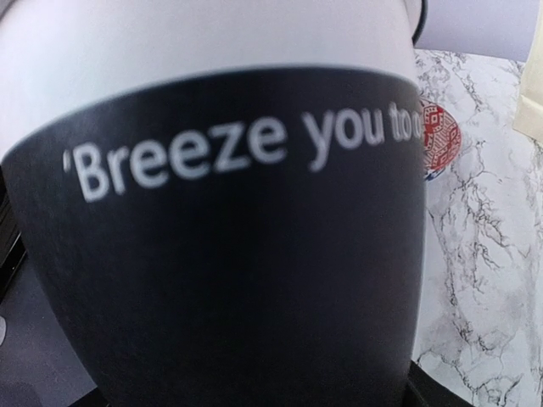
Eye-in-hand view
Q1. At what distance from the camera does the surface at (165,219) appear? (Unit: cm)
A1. 4.1 centimetres

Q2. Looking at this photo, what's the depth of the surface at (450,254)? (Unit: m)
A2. 0.233 metres

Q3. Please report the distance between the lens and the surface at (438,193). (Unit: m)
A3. 0.273 metres

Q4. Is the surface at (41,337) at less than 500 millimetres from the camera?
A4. yes

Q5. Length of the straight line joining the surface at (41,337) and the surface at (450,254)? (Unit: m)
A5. 0.526 metres

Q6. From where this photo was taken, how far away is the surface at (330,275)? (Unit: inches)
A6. 1.8 inches

